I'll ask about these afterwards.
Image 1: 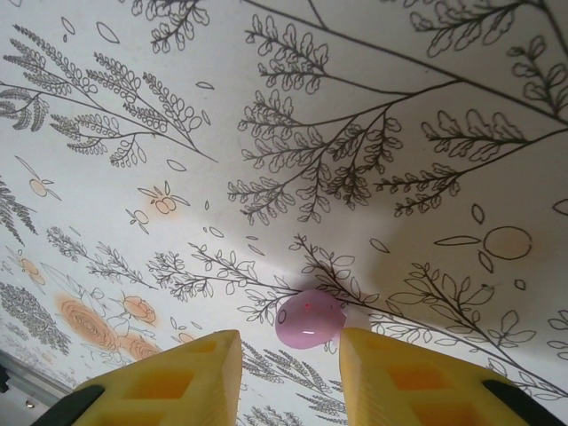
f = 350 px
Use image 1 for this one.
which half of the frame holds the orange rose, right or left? left
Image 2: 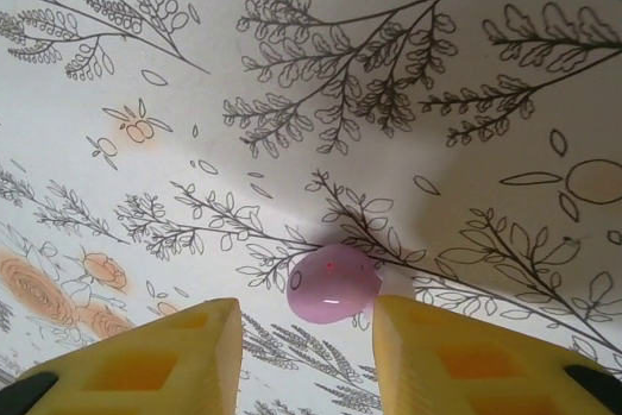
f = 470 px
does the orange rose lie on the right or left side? left
